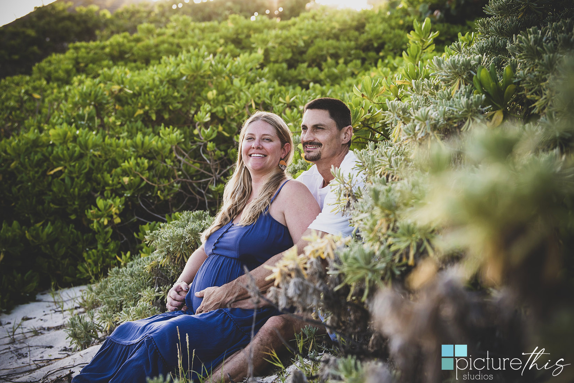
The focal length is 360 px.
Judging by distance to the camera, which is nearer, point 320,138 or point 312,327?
point 312,327

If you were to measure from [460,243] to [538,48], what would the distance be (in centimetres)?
93

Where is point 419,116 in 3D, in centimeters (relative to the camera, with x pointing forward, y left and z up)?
(148, -55, 31)

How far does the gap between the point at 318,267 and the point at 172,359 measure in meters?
1.20

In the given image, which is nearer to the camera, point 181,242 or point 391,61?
point 181,242

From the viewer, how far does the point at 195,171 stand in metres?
4.70

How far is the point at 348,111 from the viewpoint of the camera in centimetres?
268

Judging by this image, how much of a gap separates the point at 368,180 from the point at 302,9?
10.2 meters

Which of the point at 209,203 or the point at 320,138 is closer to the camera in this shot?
the point at 320,138

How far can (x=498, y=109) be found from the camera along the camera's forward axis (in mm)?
1489

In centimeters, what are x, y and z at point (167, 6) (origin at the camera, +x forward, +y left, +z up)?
(1073, 362, 558)

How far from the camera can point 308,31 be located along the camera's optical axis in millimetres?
6801

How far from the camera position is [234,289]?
92.0 inches

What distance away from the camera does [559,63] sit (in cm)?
130

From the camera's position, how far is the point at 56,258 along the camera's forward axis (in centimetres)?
441

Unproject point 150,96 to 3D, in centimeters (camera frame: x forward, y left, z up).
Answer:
(498, 191, 133)

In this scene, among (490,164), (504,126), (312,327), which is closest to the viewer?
(490,164)

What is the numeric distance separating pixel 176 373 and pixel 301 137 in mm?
1774

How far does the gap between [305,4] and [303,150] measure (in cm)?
927

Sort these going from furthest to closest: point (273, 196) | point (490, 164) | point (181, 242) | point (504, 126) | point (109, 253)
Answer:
point (109, 253)
point (181, 242)
point (273, 196)
point (504, 126)
point (490, 164)

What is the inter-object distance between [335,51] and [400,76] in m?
4.19

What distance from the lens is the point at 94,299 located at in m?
3.83

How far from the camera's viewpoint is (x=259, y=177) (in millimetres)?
2904
